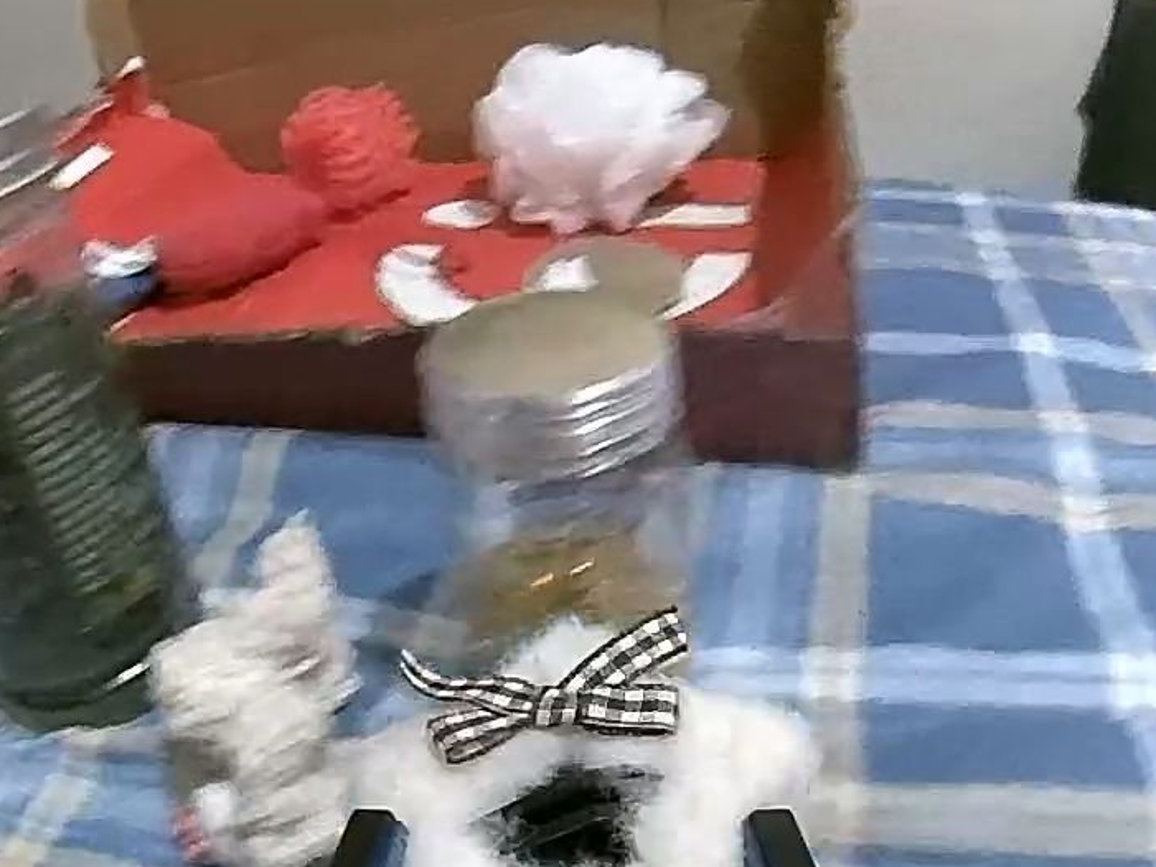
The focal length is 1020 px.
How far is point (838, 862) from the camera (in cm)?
16.7
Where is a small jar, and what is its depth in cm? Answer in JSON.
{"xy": [549, 394], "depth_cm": 14.9}
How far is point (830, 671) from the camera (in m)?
0.203
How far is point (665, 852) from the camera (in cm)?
11.4
